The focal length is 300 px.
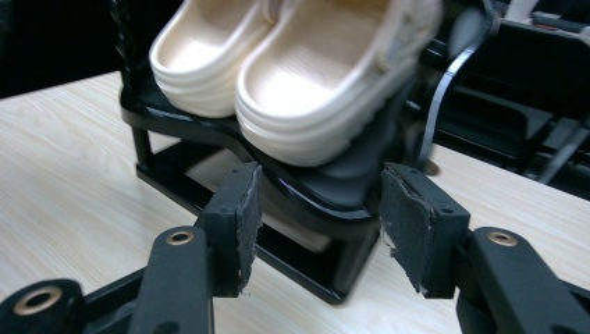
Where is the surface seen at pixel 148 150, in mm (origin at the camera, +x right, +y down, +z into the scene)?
(-160, -17, 329)

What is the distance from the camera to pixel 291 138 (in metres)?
0.191

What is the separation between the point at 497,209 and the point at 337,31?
12.45 inches

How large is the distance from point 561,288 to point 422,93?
113 millimetres

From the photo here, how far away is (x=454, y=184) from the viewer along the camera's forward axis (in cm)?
41.9

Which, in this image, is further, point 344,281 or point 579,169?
point 579,169

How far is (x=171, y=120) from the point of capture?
0.248 metres

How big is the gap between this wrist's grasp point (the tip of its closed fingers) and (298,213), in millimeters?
91

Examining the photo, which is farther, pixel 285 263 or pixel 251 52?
pixel 285 263

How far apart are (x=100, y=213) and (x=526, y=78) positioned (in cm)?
108.2

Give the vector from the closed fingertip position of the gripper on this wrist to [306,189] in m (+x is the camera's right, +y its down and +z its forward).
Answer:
(-0.001, 0.009, 0.090)

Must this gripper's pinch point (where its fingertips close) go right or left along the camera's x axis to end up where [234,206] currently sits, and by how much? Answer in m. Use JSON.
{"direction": "left", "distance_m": 0.024}

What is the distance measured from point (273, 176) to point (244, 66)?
0.078 m

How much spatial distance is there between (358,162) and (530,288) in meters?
0.172

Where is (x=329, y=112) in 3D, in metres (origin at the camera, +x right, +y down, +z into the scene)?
(0.021, -0.034, 0.186)

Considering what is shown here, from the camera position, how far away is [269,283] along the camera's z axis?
0.261m

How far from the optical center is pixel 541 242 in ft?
1.148

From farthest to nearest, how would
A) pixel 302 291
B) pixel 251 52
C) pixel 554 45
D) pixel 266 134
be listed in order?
pixel 554 45 → pixel 302 291 → pixel 251 52 → pixel 266 134

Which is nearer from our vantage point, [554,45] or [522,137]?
[554,45]

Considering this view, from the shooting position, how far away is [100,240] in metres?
0.271

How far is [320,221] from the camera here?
195 mm

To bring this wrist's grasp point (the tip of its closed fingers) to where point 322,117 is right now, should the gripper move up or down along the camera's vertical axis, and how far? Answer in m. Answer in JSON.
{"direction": "up", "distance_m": 0.037}

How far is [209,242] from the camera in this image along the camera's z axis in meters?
0.072

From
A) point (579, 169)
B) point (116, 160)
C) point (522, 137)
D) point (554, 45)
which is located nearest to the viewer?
point (116, 160)

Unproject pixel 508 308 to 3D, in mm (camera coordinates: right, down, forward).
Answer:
(35, 23, 50)

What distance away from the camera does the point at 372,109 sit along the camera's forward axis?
224 millimetres

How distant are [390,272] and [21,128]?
1.558 feet
